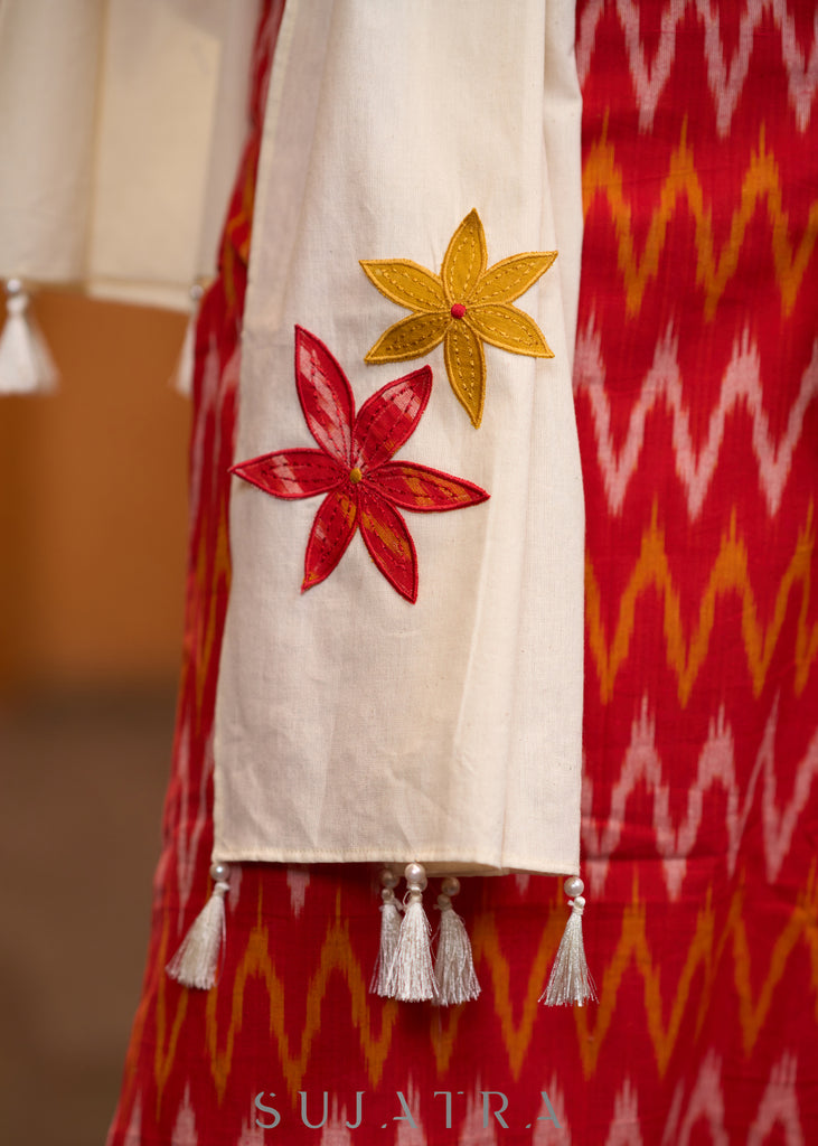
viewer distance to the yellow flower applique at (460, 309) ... 28 inches
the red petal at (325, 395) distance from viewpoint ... 29 inches
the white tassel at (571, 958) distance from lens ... 28 inches
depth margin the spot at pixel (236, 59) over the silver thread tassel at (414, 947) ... 7 inches
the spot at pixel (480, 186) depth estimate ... 29 inches
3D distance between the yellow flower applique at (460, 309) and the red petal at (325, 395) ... 3 inches
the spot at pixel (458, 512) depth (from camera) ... 28 inches
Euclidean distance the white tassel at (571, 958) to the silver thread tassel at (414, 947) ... 3 inches
